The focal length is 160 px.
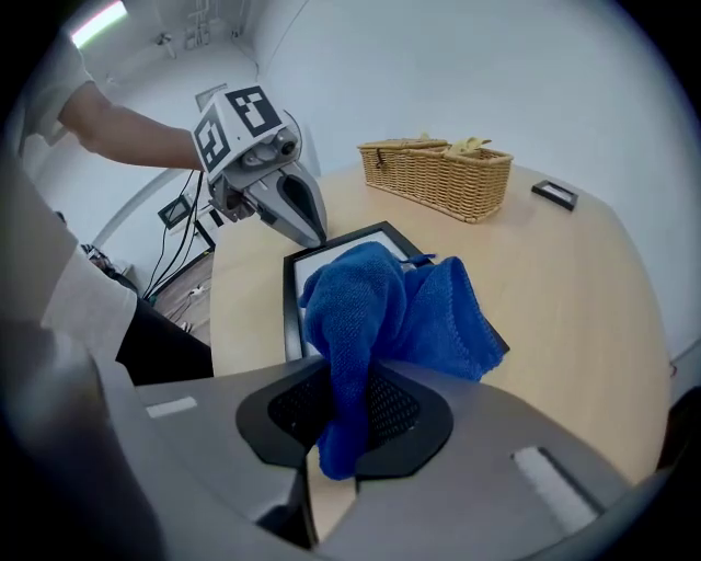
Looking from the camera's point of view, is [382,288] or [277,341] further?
[277,341]

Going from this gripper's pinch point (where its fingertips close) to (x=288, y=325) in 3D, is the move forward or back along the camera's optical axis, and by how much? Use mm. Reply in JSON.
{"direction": "forward", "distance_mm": 33}

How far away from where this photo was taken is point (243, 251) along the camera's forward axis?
0.296 m

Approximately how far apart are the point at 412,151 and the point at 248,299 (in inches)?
12.80

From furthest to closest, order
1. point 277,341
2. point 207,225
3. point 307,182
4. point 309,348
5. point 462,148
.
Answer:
point 207,225, point 462,148, point 307,182, point 277,341, point 309,348

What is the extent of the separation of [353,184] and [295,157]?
0.987 ft

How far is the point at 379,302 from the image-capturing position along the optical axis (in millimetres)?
101

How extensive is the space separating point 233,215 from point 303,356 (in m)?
0.174

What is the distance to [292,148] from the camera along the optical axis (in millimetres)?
142

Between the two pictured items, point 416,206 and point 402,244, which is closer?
point 402,244

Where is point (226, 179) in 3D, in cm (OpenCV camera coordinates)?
(-12.3, -9.6, 12.6)

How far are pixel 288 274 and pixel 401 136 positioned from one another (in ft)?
3.358

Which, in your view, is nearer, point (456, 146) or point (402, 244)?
point (402, 244)

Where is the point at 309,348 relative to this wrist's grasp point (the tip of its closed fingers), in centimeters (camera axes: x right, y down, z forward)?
(-2.6, 0.4, 1.6)

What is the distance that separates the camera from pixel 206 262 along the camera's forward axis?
6.881 ft

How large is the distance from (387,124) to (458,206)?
95.7cm

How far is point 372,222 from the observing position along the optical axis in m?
0.251

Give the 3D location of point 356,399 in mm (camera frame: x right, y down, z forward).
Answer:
(3, 73, 86)

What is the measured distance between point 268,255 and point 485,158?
0.412m

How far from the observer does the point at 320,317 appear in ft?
0.313

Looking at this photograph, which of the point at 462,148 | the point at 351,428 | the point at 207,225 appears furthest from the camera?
the point at 207,225

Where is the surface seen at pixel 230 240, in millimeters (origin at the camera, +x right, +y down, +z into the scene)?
(-309, -92, 363)

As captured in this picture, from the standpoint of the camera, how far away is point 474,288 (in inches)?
5.30

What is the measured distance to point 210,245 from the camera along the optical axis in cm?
157.3

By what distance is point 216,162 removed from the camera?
115 millimetres

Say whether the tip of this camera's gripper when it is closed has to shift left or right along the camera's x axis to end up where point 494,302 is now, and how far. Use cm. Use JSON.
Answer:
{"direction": "right", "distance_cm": 13.3}

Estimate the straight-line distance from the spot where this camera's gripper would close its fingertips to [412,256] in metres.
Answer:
0.118
